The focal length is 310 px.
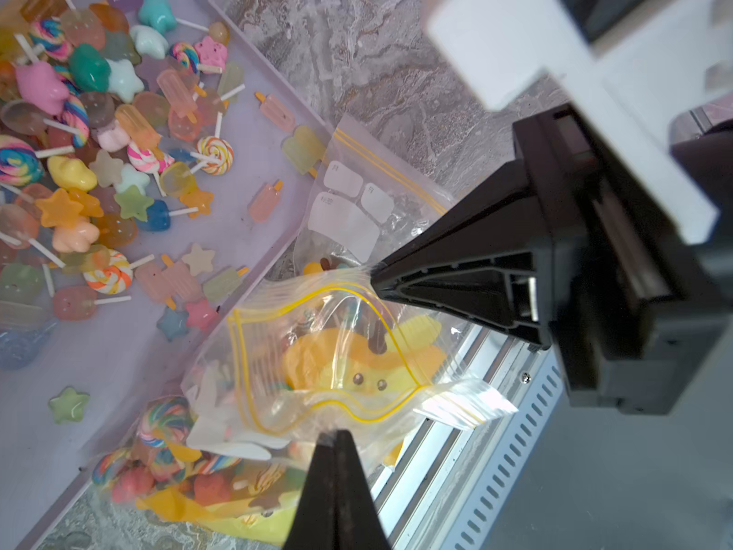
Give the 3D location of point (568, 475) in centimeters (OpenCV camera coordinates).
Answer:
(21.0, 19.8, 35.1)

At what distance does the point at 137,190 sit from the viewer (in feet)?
0.616

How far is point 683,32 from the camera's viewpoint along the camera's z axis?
0.077 m

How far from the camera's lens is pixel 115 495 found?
169 mm

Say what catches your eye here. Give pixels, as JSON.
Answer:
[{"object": "clear ziploc bag", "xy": [327, 361]}]

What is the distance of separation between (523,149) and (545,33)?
2.64 inches

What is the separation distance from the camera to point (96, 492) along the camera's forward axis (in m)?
0.188

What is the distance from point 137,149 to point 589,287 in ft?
0.830

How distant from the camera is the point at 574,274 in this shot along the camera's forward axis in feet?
0.365

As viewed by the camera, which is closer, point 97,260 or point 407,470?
point 97,260

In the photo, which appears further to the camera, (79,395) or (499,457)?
(499,457)

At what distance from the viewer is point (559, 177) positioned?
0.115m

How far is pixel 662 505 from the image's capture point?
1.342 feet

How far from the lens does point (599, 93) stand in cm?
7.3

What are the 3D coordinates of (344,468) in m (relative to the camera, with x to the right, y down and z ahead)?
(-0.006, 0.045, 0.077)

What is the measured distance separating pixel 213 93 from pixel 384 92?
0.146 metres

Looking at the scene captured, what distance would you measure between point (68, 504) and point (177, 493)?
81 millimetres

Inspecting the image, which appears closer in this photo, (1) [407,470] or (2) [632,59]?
(2) [632,59]
